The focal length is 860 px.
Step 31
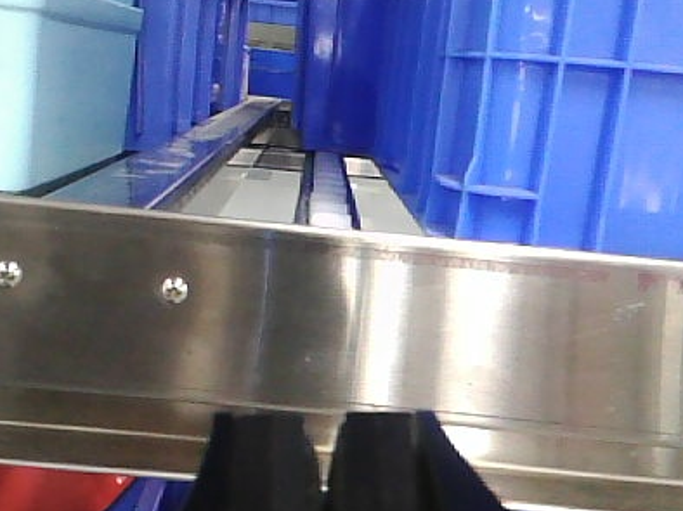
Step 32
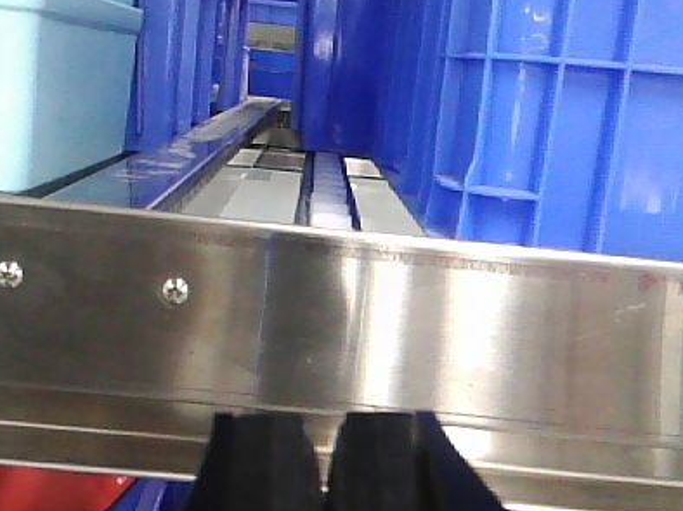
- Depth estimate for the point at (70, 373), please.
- approx. 0.293m
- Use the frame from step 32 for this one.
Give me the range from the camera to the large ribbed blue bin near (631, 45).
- approx. 0.334m
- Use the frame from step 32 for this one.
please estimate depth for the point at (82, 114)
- approx. 0.490m
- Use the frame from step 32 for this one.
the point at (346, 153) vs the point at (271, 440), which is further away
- the point at (346, 153)
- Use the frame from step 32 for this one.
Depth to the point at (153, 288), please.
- approx. 0.289m
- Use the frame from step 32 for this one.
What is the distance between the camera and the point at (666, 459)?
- approx. 0.303m
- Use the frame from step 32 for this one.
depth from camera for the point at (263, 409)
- approx. 0.294m
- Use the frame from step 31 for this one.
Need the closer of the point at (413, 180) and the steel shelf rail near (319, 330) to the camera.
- the steel shelf rail near (319, 330)
